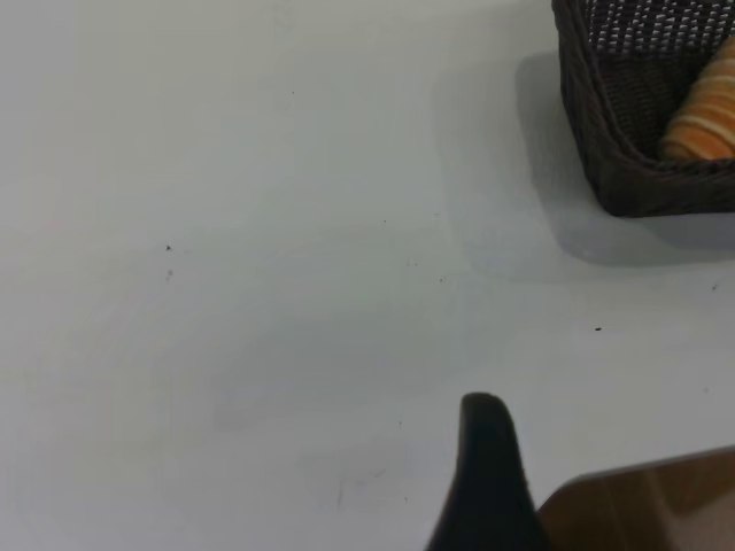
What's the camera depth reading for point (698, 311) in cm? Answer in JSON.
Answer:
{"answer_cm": 46.7}
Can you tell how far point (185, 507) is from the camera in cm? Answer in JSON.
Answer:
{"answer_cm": 41.4}
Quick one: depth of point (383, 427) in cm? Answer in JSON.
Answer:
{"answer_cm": 43.3}
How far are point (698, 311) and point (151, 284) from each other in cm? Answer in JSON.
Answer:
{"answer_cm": 36.6}
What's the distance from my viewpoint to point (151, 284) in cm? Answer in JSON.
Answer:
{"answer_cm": 48.1}
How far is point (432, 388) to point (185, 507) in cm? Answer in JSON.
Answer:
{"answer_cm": 16.3}
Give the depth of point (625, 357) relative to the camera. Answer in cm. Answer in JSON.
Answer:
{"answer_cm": 45.3}
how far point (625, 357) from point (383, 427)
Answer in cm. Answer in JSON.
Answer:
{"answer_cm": 16.2}
